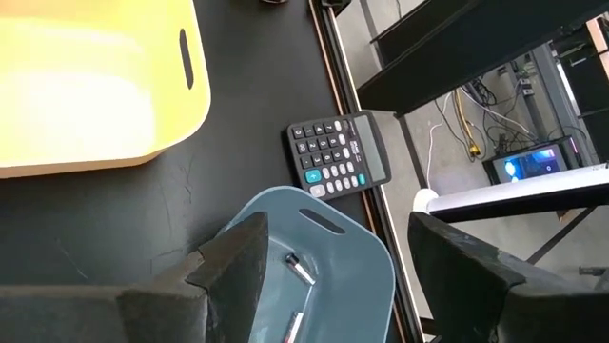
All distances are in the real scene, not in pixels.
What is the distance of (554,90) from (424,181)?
2043 mm

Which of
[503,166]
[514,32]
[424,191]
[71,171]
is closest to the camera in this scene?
[71,171]

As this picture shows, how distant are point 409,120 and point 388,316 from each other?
2.02 metres

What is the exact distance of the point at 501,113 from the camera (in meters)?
3.01

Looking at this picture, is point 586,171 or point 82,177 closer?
point 82,177

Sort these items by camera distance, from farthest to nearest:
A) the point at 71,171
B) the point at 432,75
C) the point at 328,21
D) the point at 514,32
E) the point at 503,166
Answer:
the point at 503,166, the point at 432,75, the point at 514,32, the point at 328,21, the point at 71,171

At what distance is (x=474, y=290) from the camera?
7.2cm

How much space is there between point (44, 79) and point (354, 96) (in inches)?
16.41

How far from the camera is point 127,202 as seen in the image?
32.6 cm

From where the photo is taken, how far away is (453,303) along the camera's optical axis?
3.19 inches

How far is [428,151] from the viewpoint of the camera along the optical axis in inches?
87.82

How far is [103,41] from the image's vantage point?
34.0cm

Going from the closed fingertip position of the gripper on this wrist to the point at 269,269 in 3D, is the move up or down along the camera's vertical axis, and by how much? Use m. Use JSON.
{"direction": "down", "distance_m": 0.102}

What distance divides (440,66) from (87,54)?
54.15 inches

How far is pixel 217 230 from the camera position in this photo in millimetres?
374

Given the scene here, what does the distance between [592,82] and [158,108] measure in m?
3.78

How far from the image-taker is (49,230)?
0.935ft

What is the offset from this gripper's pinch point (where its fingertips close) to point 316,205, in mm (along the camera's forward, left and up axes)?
(206, 1, -14)

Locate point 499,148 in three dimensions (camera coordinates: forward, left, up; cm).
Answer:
(284.3, -178.4, 23.2)

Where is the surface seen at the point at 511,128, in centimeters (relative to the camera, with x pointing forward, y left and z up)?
(305.2, -204.1, 44.9)

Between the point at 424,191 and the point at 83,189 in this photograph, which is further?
the point at 424,191

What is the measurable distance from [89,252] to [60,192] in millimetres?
65

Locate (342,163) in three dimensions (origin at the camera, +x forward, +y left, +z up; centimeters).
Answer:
(46.5, -5.3, 1.5)

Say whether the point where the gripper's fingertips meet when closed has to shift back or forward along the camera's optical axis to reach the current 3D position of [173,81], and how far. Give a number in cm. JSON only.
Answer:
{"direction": "forward", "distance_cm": 20.9}

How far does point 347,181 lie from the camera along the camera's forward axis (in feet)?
1.51

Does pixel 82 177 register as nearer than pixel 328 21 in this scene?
Yes

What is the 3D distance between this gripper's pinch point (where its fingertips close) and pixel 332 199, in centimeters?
36.5
